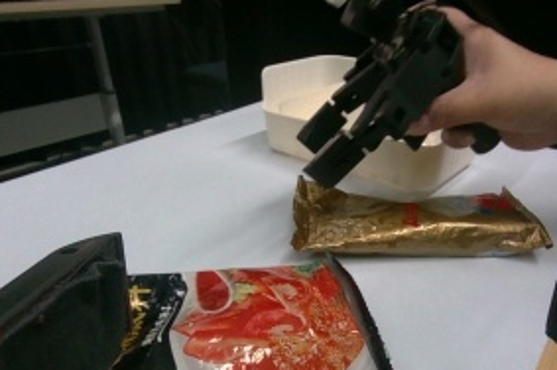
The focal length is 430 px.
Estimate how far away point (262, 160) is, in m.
0.490
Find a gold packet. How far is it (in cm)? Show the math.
Pixel: (414, 223)
Opposite edges: (295, 213), (548, 230)
Size in pixels = √((548 - 295)² + (230 - 213)²) = 254 px
Real size ≈ 18.9 cm
Depth = focal length × real size / size in pixels = 430 × 18.9 / 254 = 32.0 cm
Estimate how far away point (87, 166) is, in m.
0.480
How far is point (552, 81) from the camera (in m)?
0.260
